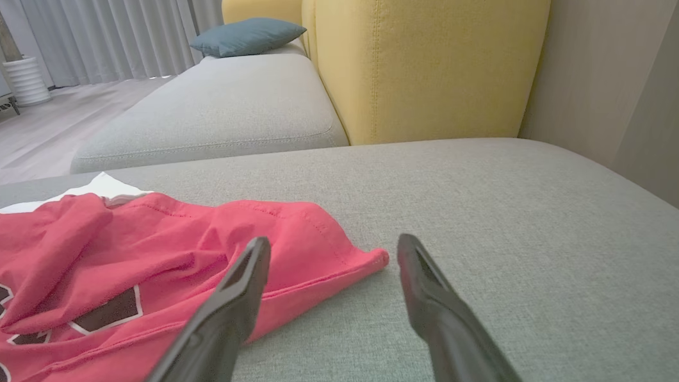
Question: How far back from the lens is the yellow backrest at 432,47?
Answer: 50.8 centimetres.

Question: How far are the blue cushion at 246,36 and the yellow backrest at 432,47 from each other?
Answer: 131.0 centimetres.

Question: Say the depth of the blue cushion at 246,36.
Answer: 155.7 centimetres.

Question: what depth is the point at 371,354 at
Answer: 17.0 centimetres.

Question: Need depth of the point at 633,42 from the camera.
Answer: 41.8 centimetres.

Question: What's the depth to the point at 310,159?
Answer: 40.2 centimetres.

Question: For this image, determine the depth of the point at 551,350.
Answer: 16.9 centimetres.

